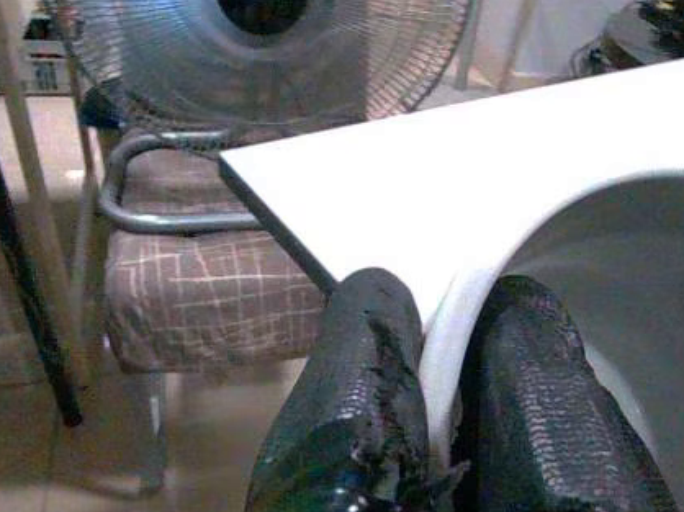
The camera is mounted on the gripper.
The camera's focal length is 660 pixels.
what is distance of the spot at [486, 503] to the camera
~62 millimeters

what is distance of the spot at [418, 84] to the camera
~730 millimeters

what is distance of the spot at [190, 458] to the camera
~950 millimeters

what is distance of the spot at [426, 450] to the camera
~63 millimeters

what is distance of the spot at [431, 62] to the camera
~714 millimeters

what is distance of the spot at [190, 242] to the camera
~740 millimeters

